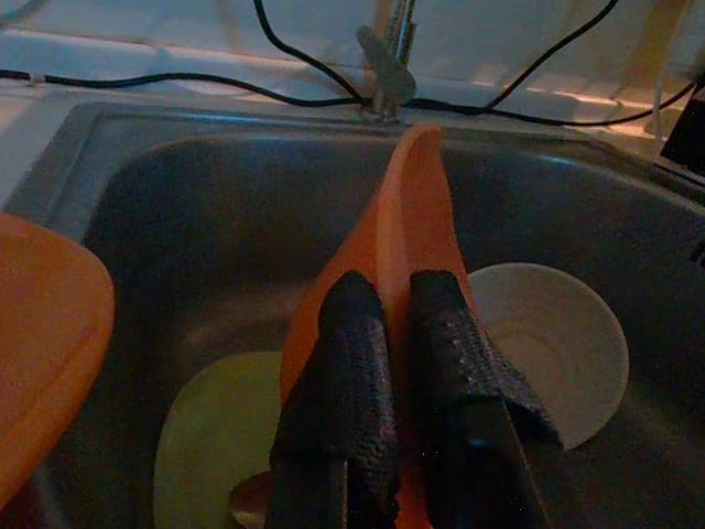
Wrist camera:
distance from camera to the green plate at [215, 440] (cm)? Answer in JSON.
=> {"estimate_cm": 28.9}
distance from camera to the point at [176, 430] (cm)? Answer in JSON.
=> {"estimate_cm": 28.9}
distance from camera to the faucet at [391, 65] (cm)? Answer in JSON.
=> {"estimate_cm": 35.4}
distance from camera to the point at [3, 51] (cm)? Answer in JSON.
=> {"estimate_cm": 32.8}
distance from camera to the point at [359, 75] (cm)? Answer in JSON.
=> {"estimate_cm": 42.2}
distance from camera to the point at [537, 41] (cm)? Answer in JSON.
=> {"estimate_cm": 47.5}
